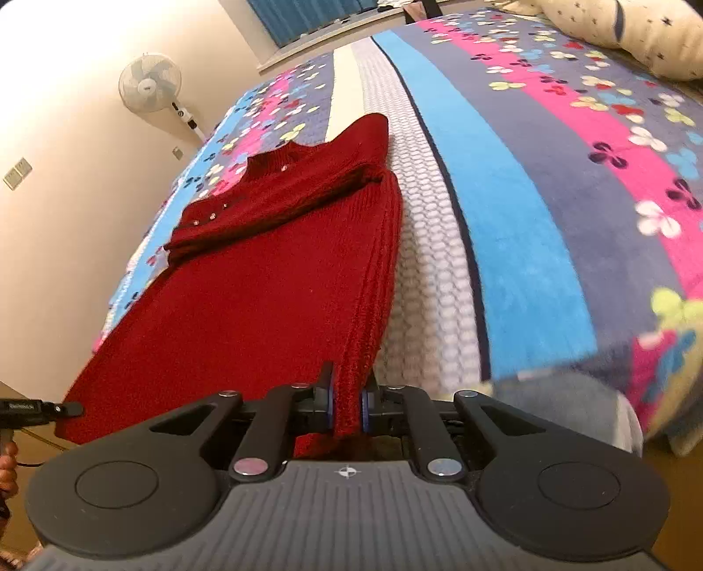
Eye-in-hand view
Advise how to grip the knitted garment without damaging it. Pinch a thick fold gently, without snagging the knit.
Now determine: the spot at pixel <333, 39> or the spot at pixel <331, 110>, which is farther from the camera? The spot at pixel <333, 39>
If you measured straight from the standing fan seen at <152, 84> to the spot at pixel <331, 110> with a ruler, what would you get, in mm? 1588 millimeters
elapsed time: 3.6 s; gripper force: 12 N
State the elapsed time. 3.6 s
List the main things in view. A red knit sweater, a bed with a striped floral cover, a white fan, a cream patterned pillow, a window with a blue covering, wall switches, a black gripper and part of a person's hand are in view.
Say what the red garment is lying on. a bed with a colorful striped and floral cover
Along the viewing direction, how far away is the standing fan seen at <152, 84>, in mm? 1448 millimeters
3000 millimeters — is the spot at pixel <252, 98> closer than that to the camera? Yep
